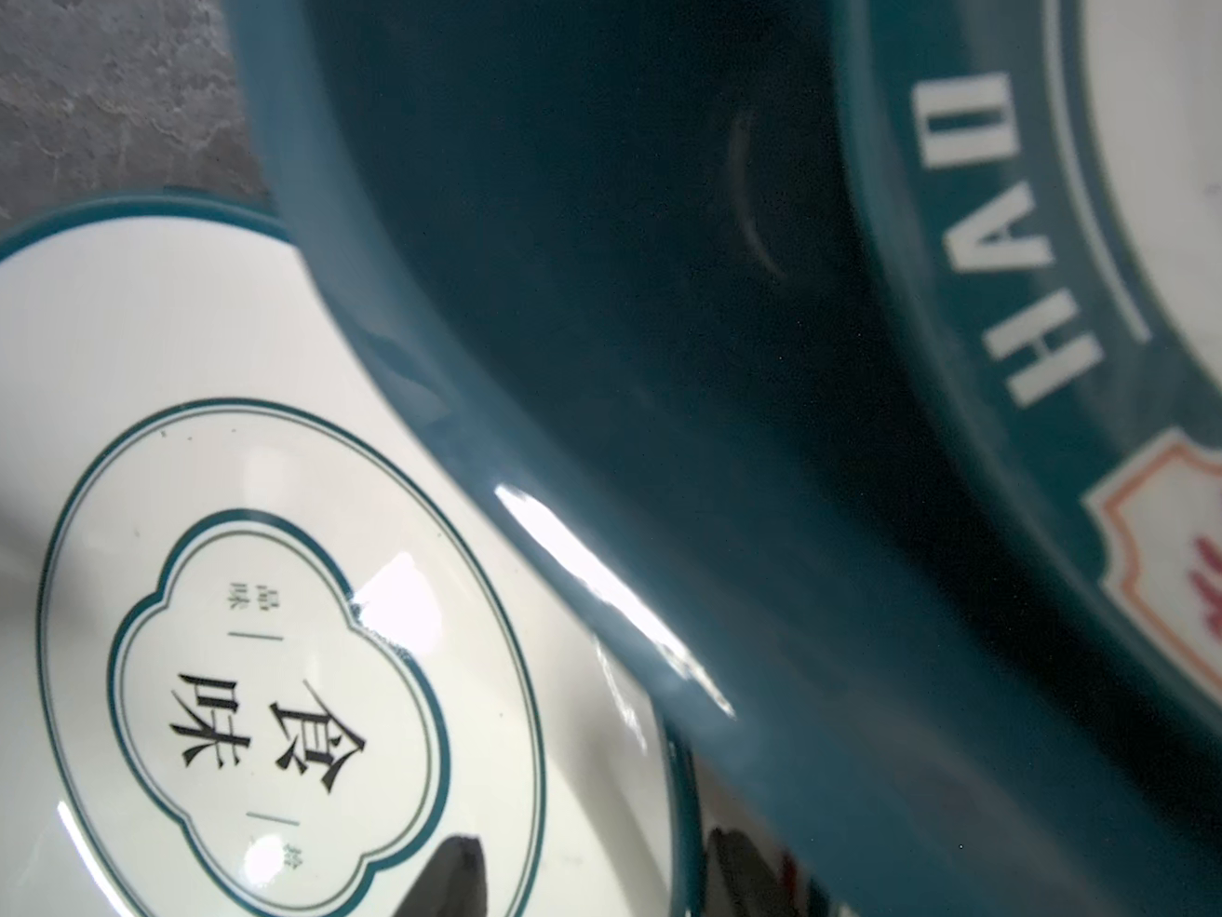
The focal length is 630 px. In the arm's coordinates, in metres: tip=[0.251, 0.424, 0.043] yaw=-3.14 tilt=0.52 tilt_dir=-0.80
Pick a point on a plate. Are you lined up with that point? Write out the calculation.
Plate: pixel (215, 667)
Where the gripper would land: (616, 803)
Gap right in the image ≈ -0.091 m
Gap up in the image ≈ 0.012 m
Image right, in the arm's axes = (cos(yaw), sin(yaw)) = (cos(-3.14), sin(-3.14)) = (-1.000, -0.002)
Image up, in the arm's axes = (-sin(yaw), cos(yaw)) = (0.002, -1.000)
Move = gap right × image right + gap up × image up = -0.091 × (-1.000, -0.002) + 0.012 × (0.002, -1.000) = (0.091, -0.012) m
New position = tip + move = (0.251, 0.424) + (0.091, -0.012) = (0.342, 0.412) m
Length of the move = √(0.091² + (-0.012)²) = 0.092 m
Lined up (within 0.02 m)? 0.092 ≥ 0.02, so no
